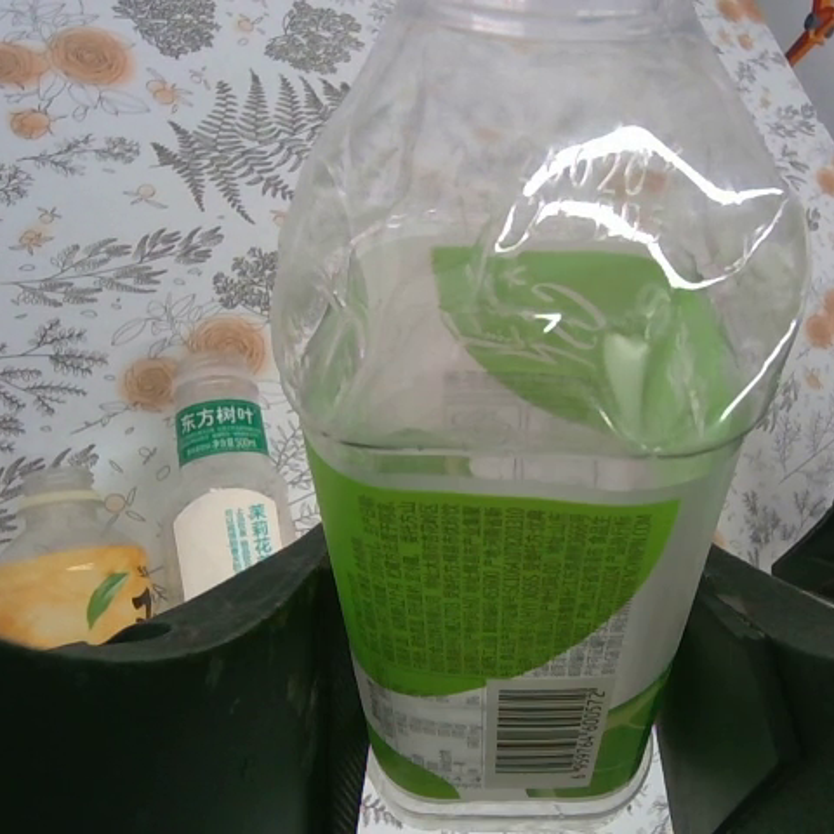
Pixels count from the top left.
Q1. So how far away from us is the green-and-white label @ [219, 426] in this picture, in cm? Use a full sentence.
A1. Measured from the camera, the green-and-white label @ [219, 426] is 32.0 cm away.

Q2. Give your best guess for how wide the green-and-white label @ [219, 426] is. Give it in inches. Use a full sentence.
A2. The breadth of the green-and-white label @ [219, 426] is about 1.0 in.

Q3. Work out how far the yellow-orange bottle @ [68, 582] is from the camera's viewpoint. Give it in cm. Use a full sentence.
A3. The distance between the lens and the yellow-orange bottle @ [68, 582] is 26.5 cm.

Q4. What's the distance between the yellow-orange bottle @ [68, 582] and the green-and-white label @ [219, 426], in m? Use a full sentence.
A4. Going straight from the yellow-orange bottle @ [68, 582] to the green-and-white label @ [219, 426] covers 0.090 m.

